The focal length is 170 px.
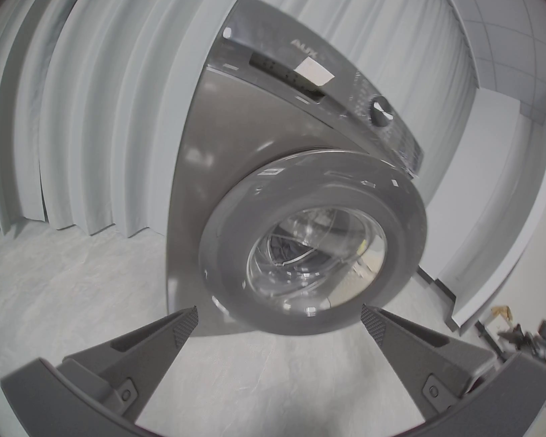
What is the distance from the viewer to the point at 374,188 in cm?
24.4

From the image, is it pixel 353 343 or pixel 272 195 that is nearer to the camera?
pixel 272 195

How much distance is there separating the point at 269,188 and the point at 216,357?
600 millimetres

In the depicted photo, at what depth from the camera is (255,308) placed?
38.2 centimetres

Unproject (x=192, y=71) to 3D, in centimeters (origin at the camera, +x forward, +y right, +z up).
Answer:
(50.4, -30.8, 56.1)

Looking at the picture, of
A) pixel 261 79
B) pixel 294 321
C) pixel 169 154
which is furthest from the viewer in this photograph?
pixel 169 154

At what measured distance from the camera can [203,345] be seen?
19.76 inches

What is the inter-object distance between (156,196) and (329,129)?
0.802m

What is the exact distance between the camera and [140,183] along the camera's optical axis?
67.4 centimetres

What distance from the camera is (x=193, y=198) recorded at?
0.854ft

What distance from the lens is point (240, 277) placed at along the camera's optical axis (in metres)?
0.329

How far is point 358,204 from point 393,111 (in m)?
0.246

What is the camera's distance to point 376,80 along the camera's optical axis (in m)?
0.755

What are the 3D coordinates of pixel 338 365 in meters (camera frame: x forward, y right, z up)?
(0.588, 0.286, -0.642)

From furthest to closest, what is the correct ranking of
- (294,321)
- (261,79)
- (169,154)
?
(169,154) → (294,321) → (261,79)

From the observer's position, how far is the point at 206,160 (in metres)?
0.237

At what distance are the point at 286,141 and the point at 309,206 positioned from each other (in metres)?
0.109

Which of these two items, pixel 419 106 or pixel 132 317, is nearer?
pixel 132 317

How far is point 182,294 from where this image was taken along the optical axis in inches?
14.37

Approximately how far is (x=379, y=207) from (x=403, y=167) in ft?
0.805

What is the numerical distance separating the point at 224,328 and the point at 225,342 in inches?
3.16

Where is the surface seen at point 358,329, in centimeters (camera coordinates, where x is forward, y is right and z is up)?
(80.7, 47.7, -62.2)

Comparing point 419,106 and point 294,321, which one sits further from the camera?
point 419,106
